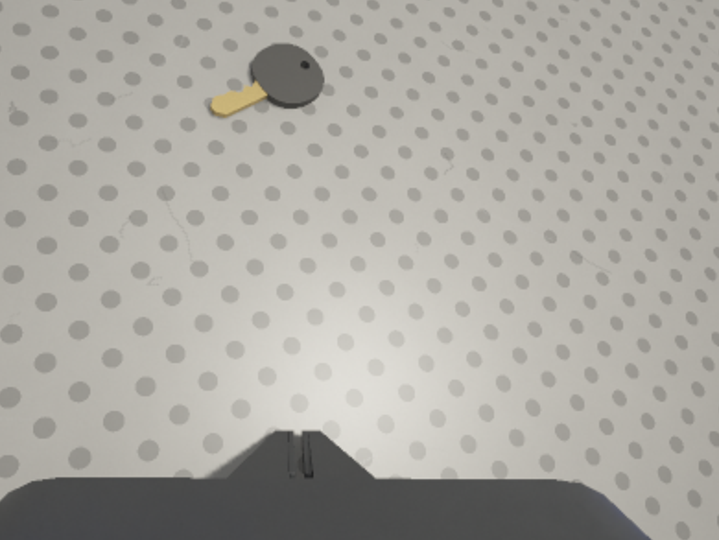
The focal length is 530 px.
Query: Could you estimate how far the key at x=275, y=82 is from the camera? Round it.
Result: I'd estimate 20 cm.
Query: Find the distance between the spot at x=542, y=389 and the camera. Round it.
Result: 20 cm.
Query: How far off is the spot at x=242, y=382 from whoever took this picture? Round it.
Result: The camera is 16 cm from the spot at x=242, y=382.
